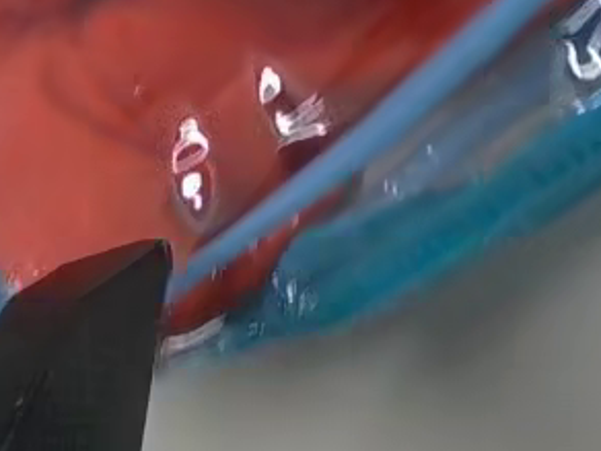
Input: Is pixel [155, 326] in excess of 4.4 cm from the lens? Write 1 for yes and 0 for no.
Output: 1
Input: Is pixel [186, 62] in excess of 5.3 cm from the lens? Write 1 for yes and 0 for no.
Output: 1
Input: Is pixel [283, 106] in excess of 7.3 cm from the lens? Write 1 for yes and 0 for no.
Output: 1
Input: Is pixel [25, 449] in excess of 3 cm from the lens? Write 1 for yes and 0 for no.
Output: 1
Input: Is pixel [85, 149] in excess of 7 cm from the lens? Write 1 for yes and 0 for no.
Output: 1
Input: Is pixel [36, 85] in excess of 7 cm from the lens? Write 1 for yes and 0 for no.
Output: 1
